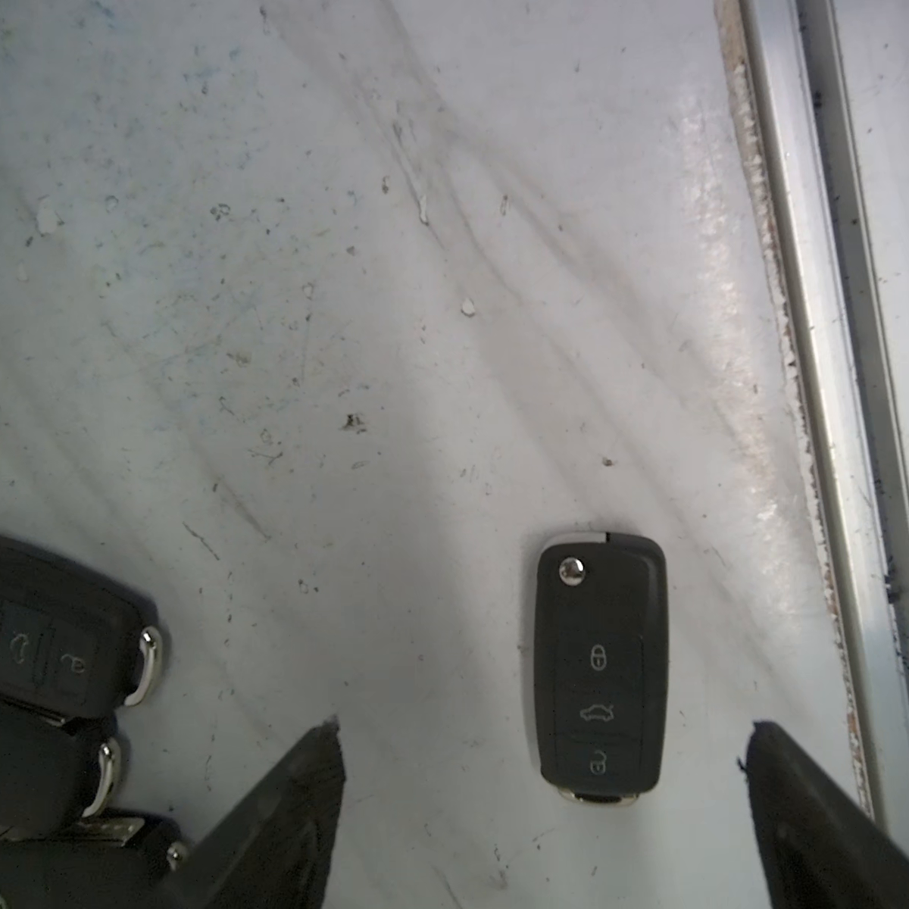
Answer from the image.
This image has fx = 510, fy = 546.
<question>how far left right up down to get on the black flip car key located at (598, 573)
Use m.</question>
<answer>right by 0.016 m, up by 0.010 m</answer>
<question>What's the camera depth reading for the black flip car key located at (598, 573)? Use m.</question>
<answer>0.121 m</answer>
